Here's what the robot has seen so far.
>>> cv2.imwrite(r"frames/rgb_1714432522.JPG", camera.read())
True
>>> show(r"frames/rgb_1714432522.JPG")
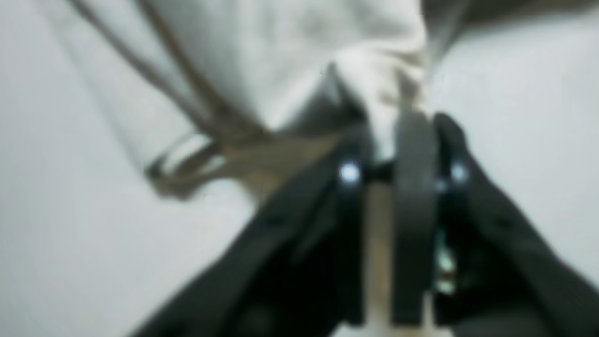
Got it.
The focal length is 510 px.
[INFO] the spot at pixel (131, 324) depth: 19.8 cm
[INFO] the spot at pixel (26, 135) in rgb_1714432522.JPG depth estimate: 20.2 cm
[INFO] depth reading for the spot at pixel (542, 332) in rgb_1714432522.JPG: 6.2 cm
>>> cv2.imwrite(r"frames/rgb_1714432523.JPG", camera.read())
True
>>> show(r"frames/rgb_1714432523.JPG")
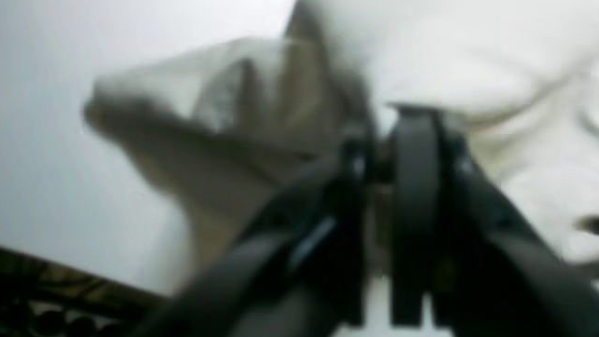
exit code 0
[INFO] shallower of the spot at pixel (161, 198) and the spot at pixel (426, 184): the spot at pixel (426, 184)
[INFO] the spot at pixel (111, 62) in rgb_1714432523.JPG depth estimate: 22.6 cm
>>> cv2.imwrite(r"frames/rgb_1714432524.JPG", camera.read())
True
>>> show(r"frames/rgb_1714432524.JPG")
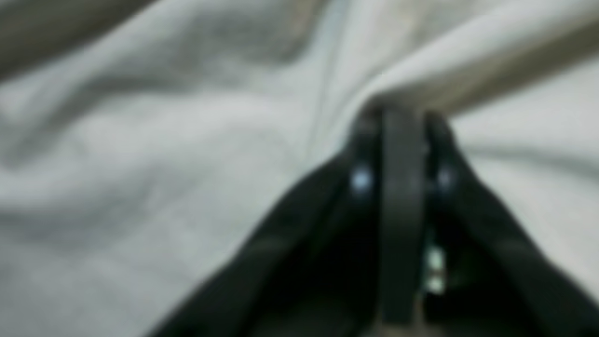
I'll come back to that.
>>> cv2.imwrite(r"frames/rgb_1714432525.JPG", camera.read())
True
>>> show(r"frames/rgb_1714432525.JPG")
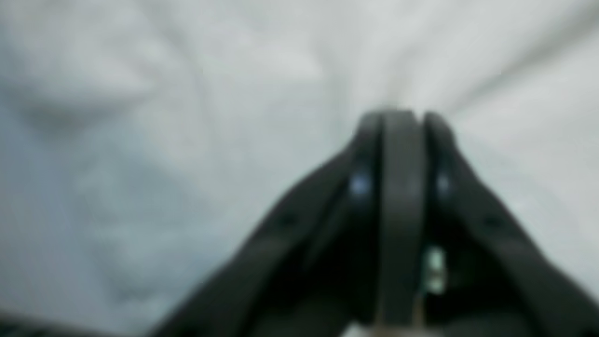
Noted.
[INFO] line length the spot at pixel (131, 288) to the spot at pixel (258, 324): 12.0 cm
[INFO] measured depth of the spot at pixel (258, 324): 7.0 cm
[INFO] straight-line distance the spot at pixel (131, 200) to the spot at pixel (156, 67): 4.4 cm
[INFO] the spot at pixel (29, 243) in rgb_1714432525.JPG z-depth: 20.0 cm
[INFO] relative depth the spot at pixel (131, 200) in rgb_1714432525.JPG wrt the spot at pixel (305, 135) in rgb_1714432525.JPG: 3.0 cm
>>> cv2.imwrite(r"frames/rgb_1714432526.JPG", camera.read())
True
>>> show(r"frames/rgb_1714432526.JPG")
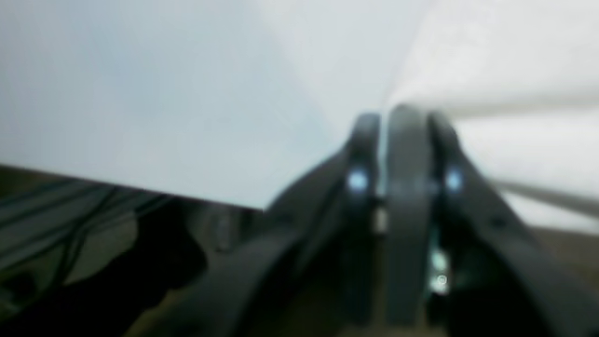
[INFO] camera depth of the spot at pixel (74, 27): 20.5 cm
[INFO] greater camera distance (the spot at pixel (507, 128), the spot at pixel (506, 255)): the spot at pixel (507, 128)
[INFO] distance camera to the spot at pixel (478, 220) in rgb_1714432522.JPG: 8.2 cm
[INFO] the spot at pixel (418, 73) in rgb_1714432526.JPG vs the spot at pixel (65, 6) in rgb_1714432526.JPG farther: the spot at pixel (65, 6) in rgb_1714432526.JPG
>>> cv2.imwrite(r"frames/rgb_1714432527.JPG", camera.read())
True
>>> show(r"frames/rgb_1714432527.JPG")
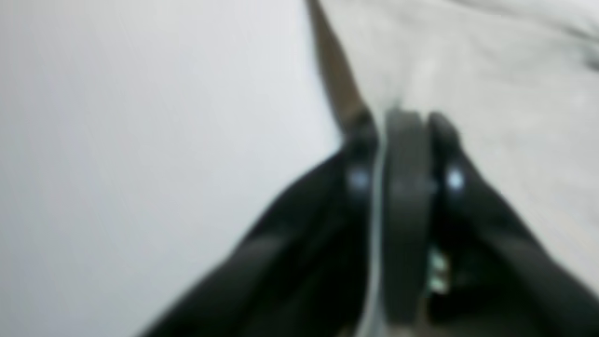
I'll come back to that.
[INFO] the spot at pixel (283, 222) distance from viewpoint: 8.9 cm
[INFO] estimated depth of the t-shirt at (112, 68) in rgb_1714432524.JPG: 12.5 cm
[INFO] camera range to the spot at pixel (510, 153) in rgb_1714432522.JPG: 18.6 cm
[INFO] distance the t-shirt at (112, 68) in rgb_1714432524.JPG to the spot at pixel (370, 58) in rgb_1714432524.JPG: 5.9 cm
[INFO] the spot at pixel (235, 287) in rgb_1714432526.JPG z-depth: 7.4 cm
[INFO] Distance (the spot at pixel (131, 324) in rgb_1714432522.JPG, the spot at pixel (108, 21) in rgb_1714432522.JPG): 10.9 cm
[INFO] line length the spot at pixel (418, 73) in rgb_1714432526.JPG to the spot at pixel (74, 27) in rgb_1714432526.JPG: 13.0 cm
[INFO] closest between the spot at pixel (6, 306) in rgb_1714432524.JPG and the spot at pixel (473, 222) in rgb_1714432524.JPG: the spot at pixel (473, 222) in rgb_1714432524.JPG
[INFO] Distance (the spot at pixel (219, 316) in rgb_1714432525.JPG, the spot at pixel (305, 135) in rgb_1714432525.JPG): 7.7 cm
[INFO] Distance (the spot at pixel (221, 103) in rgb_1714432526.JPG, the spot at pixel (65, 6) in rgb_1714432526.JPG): 6.9 cm
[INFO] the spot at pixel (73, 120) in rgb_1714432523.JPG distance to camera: 22.0 cm
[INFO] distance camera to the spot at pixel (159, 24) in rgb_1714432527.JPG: 12.9 cm
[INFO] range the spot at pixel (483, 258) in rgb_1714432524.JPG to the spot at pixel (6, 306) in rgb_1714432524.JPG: 11.8 cm
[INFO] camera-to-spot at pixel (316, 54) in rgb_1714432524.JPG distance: 12.4 cm
